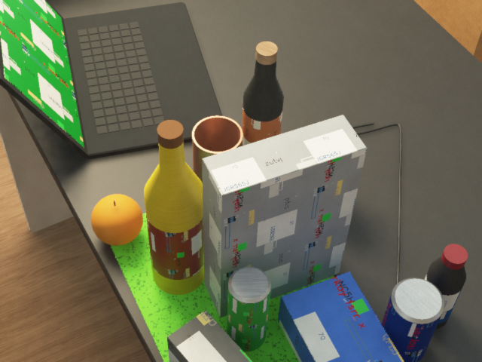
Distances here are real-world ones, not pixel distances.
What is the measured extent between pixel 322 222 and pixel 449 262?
16.6 centimetres

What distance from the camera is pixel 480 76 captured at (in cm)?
143.0

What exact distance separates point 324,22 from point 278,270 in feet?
2.025

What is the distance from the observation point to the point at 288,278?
1.102 meters

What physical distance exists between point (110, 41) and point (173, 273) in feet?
1.769

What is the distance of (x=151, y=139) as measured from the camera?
1297mm

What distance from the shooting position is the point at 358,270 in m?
1.164

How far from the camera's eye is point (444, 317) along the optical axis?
3.558ft

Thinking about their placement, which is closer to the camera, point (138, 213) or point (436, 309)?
point (436, 309)

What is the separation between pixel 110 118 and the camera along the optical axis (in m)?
1.324

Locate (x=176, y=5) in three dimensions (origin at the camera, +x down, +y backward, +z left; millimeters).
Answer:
(-331, -1514, 122)

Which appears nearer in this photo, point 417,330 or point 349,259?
point 417,330

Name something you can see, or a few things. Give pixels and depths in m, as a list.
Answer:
- laptop (105, 73): 1.391 m
- box (281, 207): 0.962 m

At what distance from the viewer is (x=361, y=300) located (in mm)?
1054

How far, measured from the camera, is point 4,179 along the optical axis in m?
2.107

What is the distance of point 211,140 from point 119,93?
0.212m

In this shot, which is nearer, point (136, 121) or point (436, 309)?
point (436, 309)

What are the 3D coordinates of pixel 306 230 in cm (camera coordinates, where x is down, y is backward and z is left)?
(6.3, -102.6, -8.3)
